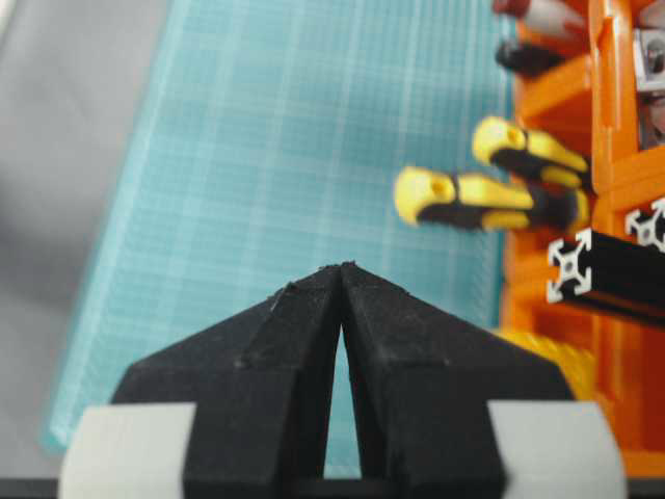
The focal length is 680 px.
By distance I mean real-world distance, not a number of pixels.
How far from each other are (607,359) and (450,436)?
6.73 inches

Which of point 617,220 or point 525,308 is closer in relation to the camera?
point 617,220

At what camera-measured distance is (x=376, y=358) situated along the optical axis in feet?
0.318

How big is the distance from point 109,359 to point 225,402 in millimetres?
399

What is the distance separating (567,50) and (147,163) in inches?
11.65

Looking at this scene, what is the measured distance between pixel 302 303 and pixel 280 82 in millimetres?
433

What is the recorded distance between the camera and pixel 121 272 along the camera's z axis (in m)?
0.469

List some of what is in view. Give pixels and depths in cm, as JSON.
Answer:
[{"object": "rack", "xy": [623, 187], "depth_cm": 23.6}, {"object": "cutter", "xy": [575, 366], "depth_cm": 31.1}]

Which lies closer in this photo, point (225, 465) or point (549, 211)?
point (225, 465)

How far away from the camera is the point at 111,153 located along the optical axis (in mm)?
494

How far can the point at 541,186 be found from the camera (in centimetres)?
33.1

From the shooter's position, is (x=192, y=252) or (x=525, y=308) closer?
(x=525, y=308)

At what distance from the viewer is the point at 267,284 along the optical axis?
0.473m

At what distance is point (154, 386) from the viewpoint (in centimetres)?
7.7

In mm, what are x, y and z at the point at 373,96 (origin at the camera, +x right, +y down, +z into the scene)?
(35, -127, 524)

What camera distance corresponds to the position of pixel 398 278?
0.481 meters

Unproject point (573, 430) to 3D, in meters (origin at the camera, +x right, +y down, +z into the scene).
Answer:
(0.029, 0.020, 0.080)

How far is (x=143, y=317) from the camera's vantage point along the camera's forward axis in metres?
0.460
